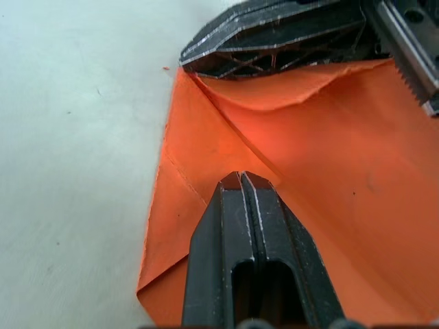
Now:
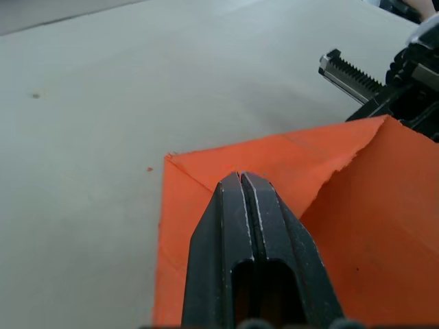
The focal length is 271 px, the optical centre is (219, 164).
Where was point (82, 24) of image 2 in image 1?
out of view
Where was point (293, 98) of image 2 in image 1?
hidden
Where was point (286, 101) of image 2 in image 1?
hidden
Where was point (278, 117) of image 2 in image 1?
hidden
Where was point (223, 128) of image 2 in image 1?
hidden
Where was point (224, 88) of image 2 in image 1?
hidden
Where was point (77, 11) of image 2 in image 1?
out of view
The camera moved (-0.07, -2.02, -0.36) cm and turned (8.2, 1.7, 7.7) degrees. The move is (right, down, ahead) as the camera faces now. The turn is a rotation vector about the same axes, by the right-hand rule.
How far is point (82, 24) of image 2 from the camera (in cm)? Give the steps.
In image 1: out of view, so can't triangulate
Depth by eye ~ 23.3 cm
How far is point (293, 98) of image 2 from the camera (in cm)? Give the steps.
In image 1: hidden, so can't triangulate
Depth by eye ~ 21.6 cm
